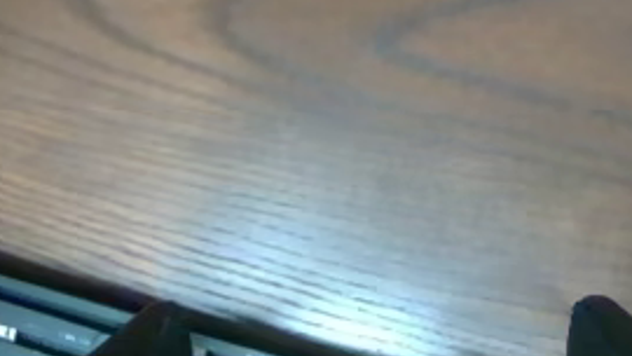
The point at (445, 223) sits 14.6 inches from the camera.
The distance from the camera to the point at (546, 197) is 14.0 inches.
The estimated distance from the point at (520, 303) to the point at (445, 223) is 2.0 inches.
